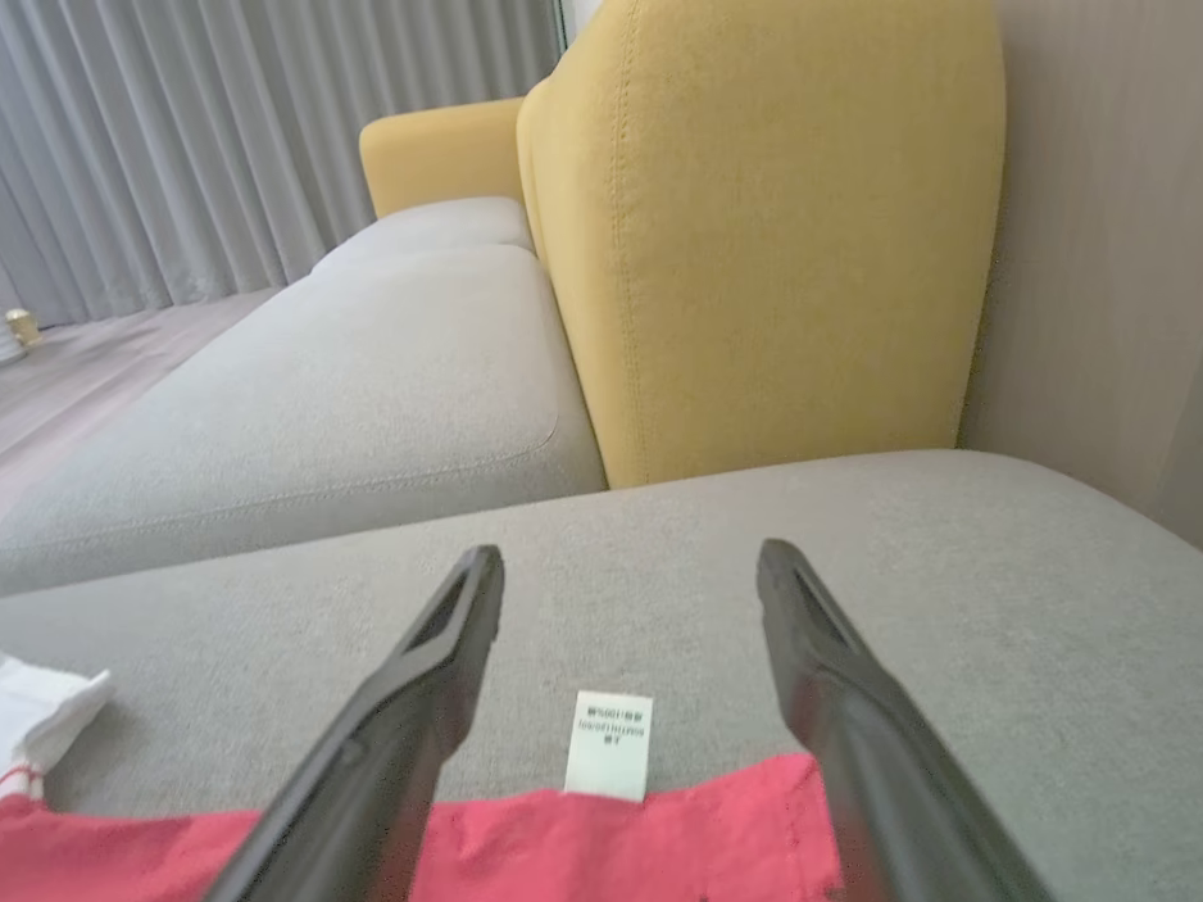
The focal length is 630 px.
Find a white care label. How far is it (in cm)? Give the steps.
Position in the image: (605, 771)
Edge pixels: (604, 795), (617, 694)
Span in pixels = √((617 - 604)² + (795 - 694)²) = 102 px
Real span ≈ 3.2 cm
Depth = focal length × real span / span in pixels = 630 × 3.2 / 102 = 19.8 cm
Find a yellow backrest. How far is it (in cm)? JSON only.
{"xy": [759, 136], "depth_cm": 39.6}
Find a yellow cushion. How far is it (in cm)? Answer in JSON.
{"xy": [441, 152], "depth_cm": 243.8}
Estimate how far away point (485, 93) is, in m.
3.127
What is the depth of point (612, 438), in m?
0.556
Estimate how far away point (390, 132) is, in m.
2.422
